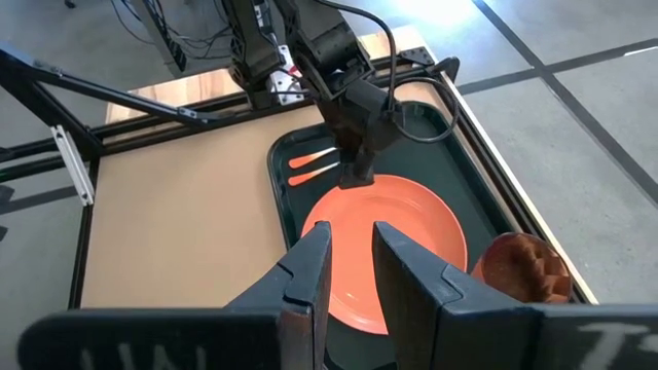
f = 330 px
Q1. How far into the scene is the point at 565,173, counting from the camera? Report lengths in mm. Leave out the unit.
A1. 1667

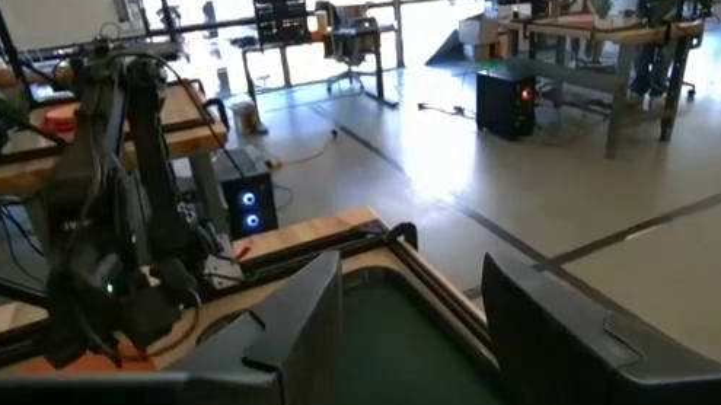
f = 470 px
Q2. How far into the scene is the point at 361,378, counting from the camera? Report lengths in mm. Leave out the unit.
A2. 618

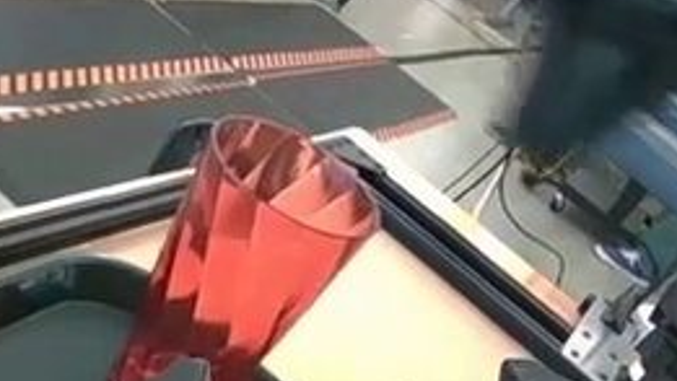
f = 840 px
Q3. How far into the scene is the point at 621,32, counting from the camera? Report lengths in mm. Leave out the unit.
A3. 364

